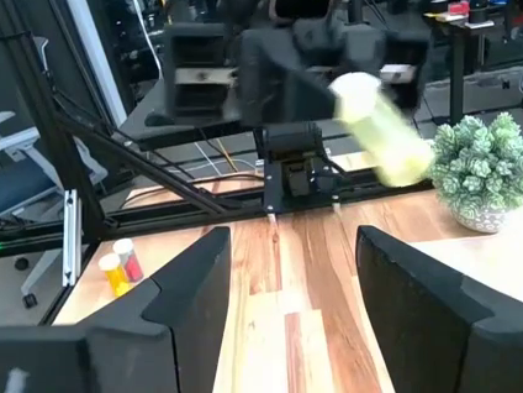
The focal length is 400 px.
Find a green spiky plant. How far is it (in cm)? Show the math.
Position in the image: (492, 173)
Edges: (478, 118), (503, 210)
Apparent size = √((503 − 478)² + (210 − 118)²) = 95 px
Real size ≈ 12.2 cm
Distance = focal length × real size / apparent size = 400 × 12.2 / 95 = 51.4 cm
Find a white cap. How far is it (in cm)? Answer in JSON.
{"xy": [122, 246], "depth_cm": 56.3}
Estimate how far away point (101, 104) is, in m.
3.14
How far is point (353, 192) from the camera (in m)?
0.65
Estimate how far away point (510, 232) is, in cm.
51.4
